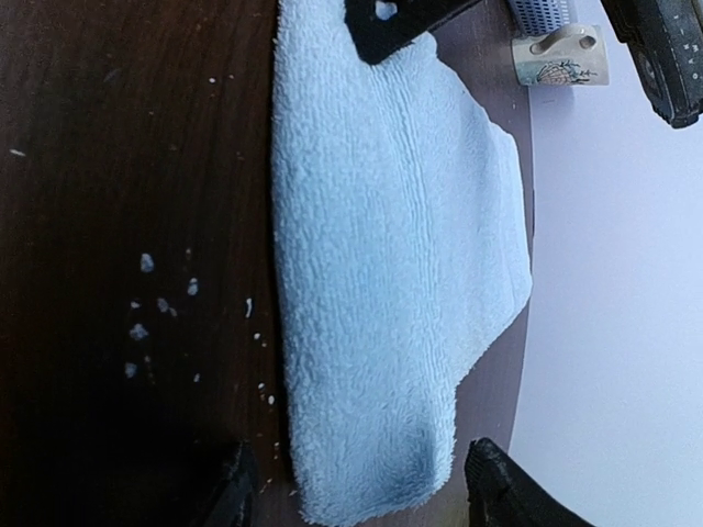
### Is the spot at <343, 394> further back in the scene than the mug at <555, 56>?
no

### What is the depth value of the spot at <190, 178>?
about 78 mm

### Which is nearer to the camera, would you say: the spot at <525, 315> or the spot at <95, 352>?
the spot at <95, 352>

